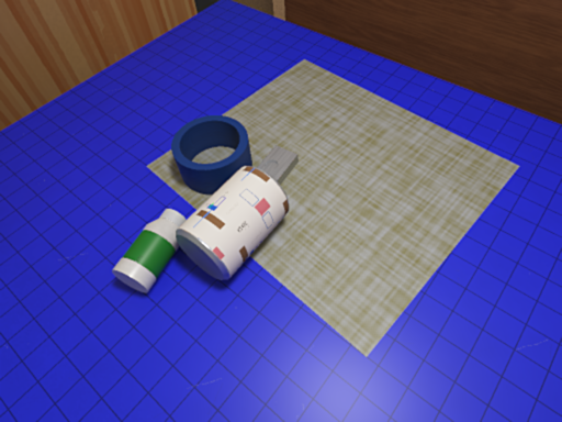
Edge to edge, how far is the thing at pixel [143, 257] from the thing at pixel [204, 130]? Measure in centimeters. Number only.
5
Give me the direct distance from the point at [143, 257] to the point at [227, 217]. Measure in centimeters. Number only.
10
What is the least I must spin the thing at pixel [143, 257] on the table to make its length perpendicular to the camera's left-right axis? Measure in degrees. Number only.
28
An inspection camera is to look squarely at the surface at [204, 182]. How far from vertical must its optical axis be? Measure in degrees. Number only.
90
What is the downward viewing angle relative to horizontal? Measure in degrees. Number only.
54
